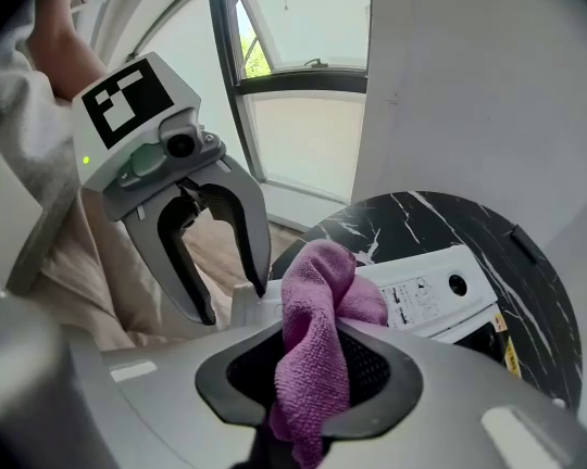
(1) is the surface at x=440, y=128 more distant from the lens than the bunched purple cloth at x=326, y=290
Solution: Yes.
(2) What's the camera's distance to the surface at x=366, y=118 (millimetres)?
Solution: 468 millimetres.
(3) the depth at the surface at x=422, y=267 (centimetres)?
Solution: 13.0 centimetres.
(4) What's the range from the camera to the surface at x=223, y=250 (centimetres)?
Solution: 124.7 centimetres.
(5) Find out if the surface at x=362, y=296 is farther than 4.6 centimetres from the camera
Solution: Yes.
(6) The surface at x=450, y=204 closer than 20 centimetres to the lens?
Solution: No.
